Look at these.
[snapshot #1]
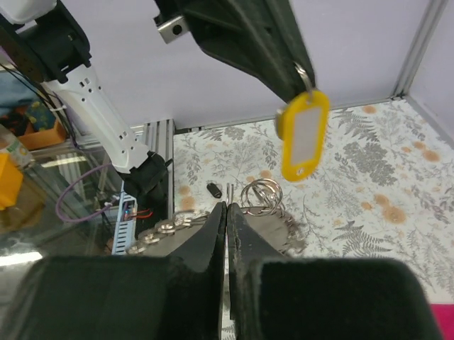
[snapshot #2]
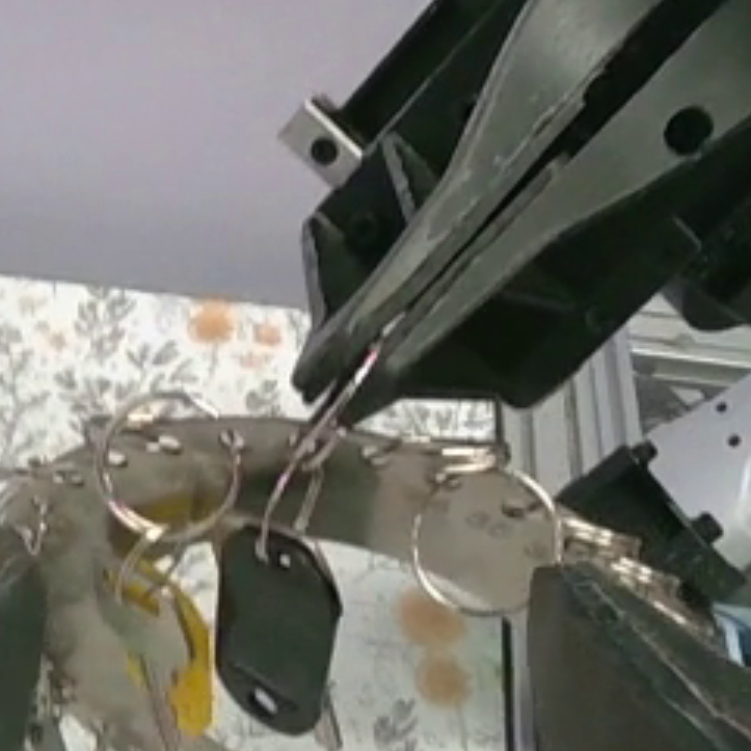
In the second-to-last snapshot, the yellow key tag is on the right.
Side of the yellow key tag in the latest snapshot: left.
